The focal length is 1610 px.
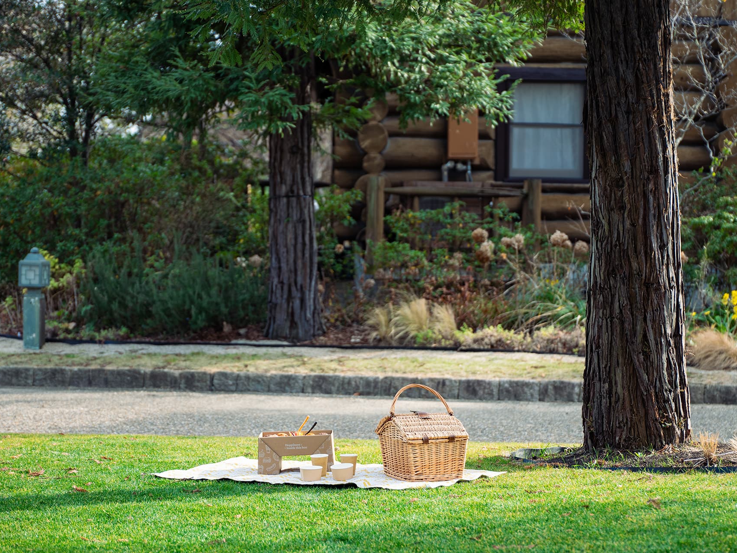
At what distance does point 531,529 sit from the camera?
6.60 m

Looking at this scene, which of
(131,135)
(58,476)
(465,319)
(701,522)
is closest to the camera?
(701,522)

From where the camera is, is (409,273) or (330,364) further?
(409,273)

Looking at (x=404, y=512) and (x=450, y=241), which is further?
(x=450, y=241)

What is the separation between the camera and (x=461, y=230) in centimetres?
2467

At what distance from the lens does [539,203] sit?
26.3 m

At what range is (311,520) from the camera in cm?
701

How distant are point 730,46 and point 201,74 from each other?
11.4 meters

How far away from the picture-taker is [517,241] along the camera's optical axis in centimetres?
2291

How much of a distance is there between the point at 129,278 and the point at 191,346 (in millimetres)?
2762

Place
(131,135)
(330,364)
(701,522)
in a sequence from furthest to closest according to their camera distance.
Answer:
(131,135) → (330,364) → (701,522)

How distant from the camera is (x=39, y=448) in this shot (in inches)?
412

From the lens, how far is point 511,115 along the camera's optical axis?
79.8 feet

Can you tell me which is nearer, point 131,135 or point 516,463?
point 516,463

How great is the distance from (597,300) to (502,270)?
13.8 metres

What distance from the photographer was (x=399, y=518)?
703cm

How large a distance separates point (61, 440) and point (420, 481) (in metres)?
3.54

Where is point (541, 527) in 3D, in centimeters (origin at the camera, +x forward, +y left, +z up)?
(665, -71, -103)

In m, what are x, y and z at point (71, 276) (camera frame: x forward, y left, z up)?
(23.84, 4.39, 0.00)

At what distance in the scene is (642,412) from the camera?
948 centimetres

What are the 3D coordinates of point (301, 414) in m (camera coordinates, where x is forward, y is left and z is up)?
(14.17, 0.59, -1.21)

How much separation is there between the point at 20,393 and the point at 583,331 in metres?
7.21

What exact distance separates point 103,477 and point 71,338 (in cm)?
1304
